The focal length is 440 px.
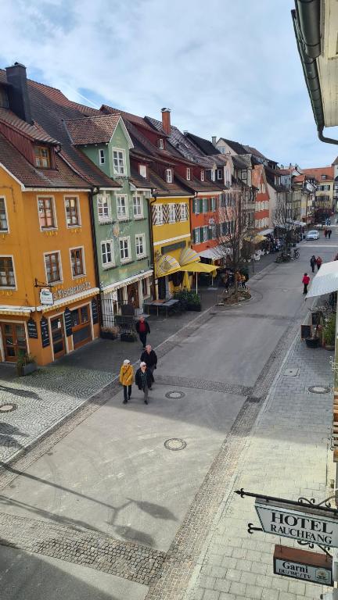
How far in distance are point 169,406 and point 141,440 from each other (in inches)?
87.0

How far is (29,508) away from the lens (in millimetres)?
9391

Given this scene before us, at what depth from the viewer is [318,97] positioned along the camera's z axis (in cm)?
600

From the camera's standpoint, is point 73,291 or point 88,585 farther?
point 73,291

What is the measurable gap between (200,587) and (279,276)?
107 ft

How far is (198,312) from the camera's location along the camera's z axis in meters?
27.2

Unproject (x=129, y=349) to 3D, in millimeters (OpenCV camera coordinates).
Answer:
(-1784, 2243, 20062)

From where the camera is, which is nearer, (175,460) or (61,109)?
(175,460)

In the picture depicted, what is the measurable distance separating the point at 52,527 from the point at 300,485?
5089 mm

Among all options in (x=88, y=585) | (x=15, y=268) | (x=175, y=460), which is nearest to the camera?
(x=88, y=585)

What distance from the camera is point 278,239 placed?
61594 mm

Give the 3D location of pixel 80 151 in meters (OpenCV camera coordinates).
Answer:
(-4.46, -7.45, 22.31)

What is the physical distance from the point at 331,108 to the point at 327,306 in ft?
55.4

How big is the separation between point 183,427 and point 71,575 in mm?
5523

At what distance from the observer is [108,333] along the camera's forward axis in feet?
71.2

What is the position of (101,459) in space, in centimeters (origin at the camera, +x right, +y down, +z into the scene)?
(-170, 402, 1116)

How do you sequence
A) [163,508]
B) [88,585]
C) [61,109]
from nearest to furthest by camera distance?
[88,585]
[163,508]
[61,109]

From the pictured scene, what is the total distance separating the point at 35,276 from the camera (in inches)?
681

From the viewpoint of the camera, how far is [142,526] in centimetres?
870

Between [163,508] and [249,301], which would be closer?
[163,508]

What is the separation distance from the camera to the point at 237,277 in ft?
98.5

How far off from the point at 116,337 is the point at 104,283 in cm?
273

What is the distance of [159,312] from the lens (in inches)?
1054
